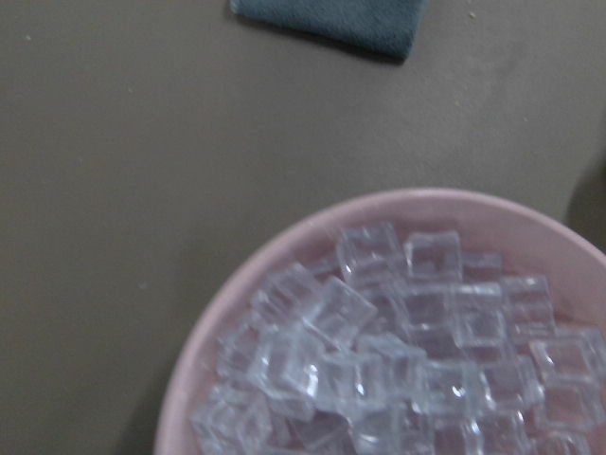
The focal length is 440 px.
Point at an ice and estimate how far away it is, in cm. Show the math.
Location: (369, 250)
Endpoints: (339, 262), (400, 247)
Apparent span = √((400 − 339)² + (262 − 247)²) = 63 px
Real span ≈ 2.8 cm
Distance from the camera = focal length × real span / apparent span = 440 × 2.8 / 63 = 19.6 cm
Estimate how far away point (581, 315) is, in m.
0.193
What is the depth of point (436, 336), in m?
0.194
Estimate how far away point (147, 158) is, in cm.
26.8
